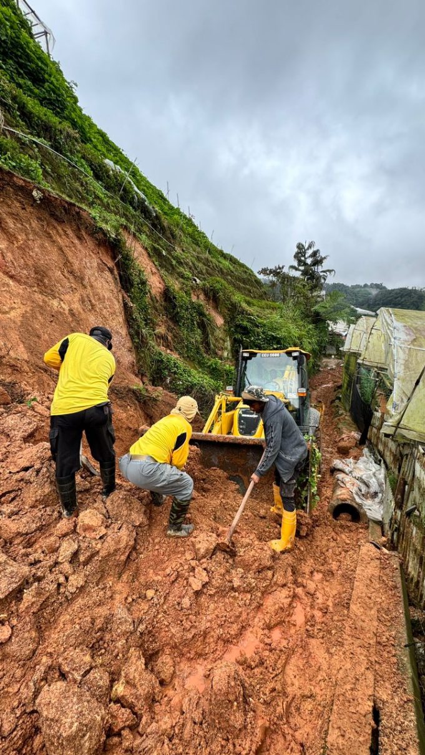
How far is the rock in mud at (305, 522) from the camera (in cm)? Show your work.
Edge pixels: (302, 510), (301, 538)
Physical size ≈ 35.4 cm
Apparent size = √((302 - 301)² + (538 - 510)²) = 28 px
Focal length ≈ 330 px
Depth = focal length × physical size / apparent size = 330 × 35.4 / 28 = 417.2 cm
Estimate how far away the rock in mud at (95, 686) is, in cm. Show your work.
Edge pixels: (104, 668), (104, 706)
Physical size ≈ 23.2 cm
Apparent size = 706 - 668 = 38 px
Depth = focal length × physical size / apparent size = 330 × 23.2 / 38 = 201.5 cm
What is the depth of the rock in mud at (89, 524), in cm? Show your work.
Edge pixels: (91, 508), (91, 539)
Physical size ≈ 28.2 cm
Apparent size = 539 - 508 = 31 px
Depth = focal length × physical size / apparent size = 330 × 28.2 / 31 = 300.2 cm
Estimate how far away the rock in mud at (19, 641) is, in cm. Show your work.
Edge pixels: (33, 617), (10, 658)
Physical size ≈ 30.9 cm
Apparent size = √((33 - 10)² + (658 - 617)²) = 47 px
Depth = focal length × physical size / apparent size = 330 × 30.9 / 47 = 217.0 cm
